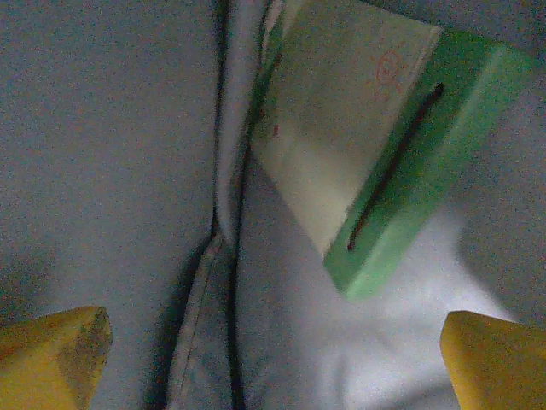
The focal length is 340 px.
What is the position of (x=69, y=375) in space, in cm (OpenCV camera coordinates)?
(-4.7, 4.0, 7.7)

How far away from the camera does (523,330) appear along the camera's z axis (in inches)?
3.02

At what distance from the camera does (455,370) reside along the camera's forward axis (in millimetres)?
88

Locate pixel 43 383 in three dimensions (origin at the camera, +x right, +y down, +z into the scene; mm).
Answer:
(-47, 37, 69)

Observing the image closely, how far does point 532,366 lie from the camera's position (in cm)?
6.4

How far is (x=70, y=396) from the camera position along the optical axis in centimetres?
7.8

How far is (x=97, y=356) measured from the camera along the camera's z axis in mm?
89

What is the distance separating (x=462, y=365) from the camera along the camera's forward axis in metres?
0.085

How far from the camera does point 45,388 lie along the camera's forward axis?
70 mm

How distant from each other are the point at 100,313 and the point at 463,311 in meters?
0.097

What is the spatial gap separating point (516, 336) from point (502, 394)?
1.2 cm

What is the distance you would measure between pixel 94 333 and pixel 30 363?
0.86 inches

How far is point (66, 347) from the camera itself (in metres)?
0.076

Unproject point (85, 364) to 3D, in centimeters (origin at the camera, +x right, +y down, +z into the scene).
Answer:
(-4.7, 4.0, 8.4)

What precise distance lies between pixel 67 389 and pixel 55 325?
15 mm

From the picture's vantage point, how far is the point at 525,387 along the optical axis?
0.065 metres
